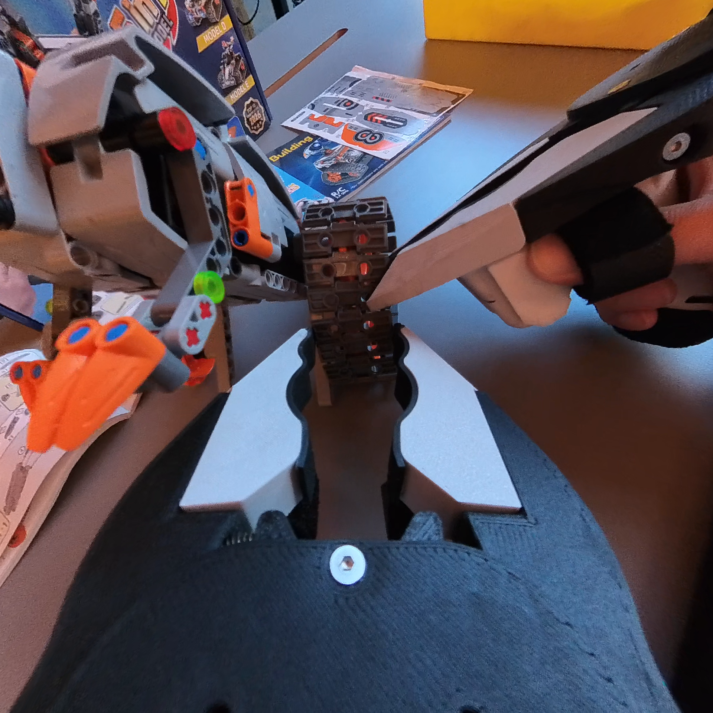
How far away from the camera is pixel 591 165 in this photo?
81mm

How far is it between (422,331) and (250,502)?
0.499 feet

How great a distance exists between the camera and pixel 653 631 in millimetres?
114

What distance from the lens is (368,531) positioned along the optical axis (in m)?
0.148

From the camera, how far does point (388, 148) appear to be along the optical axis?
0.930 feet

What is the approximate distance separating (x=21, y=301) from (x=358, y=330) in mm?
287

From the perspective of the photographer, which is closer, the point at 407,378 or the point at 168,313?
the point at 168,313

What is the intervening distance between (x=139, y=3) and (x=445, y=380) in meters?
0.350

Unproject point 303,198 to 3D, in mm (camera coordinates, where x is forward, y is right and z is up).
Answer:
(270, -48, 142)

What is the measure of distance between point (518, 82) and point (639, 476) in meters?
0.365

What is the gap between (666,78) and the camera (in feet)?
0.286

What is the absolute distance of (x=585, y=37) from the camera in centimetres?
29.4

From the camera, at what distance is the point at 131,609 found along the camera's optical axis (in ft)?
0.150

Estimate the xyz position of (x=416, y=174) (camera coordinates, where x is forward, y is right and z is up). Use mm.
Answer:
(262, 53, 159)

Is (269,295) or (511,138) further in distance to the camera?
(511,138)

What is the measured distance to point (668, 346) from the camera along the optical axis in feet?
0.457

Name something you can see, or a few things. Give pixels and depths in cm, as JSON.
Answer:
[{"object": "sticker sheet", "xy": [378, 111], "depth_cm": 31.7}]

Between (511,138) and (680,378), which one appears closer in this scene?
(680,378)
